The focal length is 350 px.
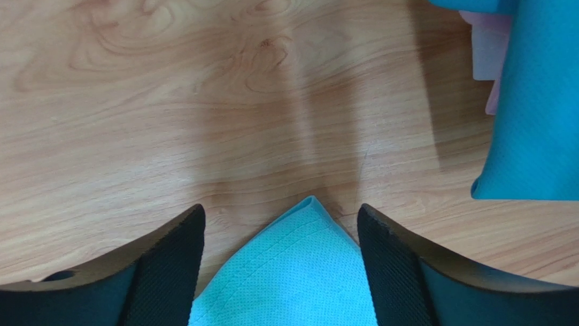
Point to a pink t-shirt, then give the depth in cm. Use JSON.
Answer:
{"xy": [492, 53], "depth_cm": 13.0}

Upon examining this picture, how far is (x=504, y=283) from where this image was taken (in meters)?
0.065

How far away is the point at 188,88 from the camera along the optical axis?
0.461ft

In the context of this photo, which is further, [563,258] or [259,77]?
[563,258]

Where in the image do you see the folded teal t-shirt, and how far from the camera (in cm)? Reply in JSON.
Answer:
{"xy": [556, 98], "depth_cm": 9.6}

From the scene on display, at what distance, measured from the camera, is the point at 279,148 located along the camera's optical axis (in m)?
0.151

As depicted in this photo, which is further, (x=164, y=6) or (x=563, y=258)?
(x=563, y=258)

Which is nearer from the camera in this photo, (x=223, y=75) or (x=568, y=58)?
(x=568, y=58)

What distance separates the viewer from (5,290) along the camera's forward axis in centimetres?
4.3

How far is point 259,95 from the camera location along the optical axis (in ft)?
0.469

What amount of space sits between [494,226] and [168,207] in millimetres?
157

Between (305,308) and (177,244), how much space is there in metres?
0.090

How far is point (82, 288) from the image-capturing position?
62mm

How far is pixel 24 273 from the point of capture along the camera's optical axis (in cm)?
16.2

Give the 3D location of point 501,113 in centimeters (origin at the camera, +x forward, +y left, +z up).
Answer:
(10.7, -6.6, 1.5)

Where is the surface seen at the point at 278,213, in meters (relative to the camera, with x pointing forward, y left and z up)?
(0.160, 0.005, -0.023)

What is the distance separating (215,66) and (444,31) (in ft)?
0.306

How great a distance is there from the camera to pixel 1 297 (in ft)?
0.141
